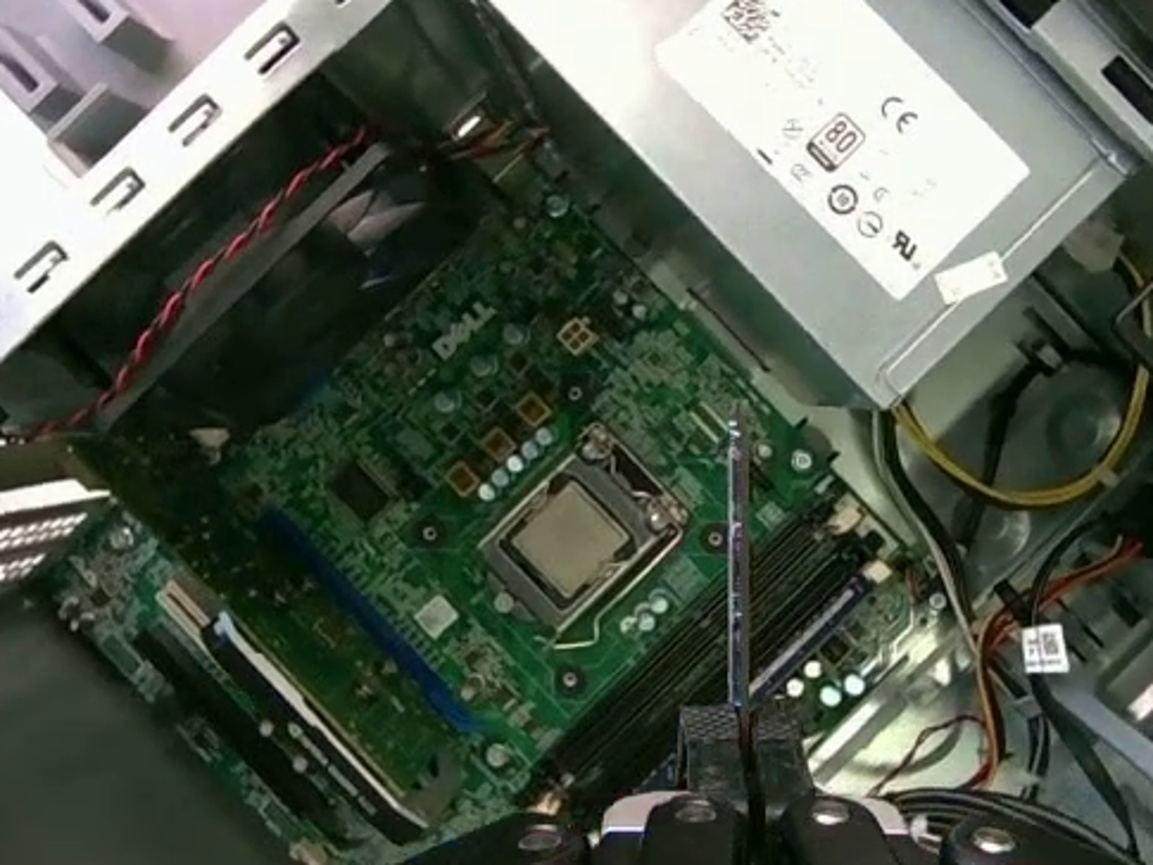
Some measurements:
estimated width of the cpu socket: 6.6 cm
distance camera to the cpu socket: 34.4 cm
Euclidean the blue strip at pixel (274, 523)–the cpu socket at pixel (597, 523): 11.8 cm
